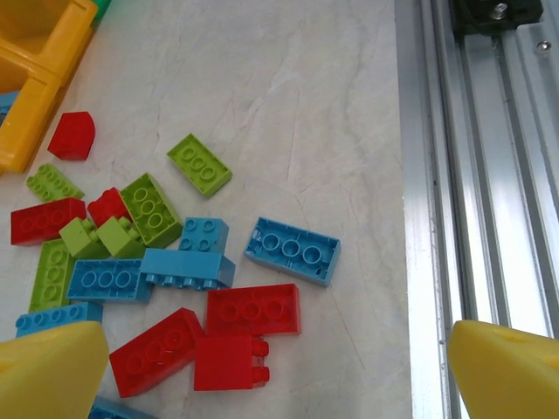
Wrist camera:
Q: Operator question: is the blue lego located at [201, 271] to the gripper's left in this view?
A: Yes.
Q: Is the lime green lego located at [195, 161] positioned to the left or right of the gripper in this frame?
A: Left.
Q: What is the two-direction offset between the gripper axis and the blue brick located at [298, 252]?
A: 1.6 cm to the right; 6.1 cm down.
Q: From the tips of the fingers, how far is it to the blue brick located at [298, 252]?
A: About 15.1 cm.
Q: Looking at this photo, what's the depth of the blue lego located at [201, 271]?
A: About 24.4 cm.
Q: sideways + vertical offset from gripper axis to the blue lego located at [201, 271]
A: 5.3 cm to the left; 7.4 cm down.
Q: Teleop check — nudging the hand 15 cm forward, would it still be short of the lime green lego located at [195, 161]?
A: Yes.
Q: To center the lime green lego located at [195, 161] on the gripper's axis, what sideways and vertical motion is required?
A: 7.3 cm to the left; 2.4 cm down.
